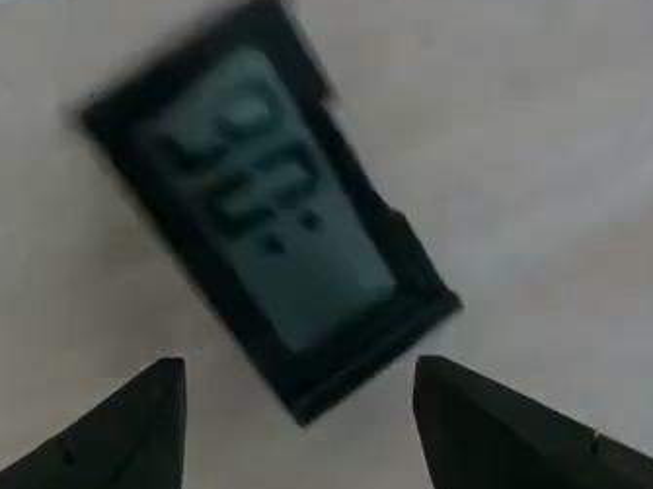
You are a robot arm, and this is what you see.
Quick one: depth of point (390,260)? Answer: 4.0 in.
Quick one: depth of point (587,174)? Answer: 5.1 in.
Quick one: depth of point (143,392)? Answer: 3.4 in.
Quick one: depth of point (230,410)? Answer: 4.6 in.
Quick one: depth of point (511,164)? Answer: 5.0 in.
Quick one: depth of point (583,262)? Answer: 5.2 in.
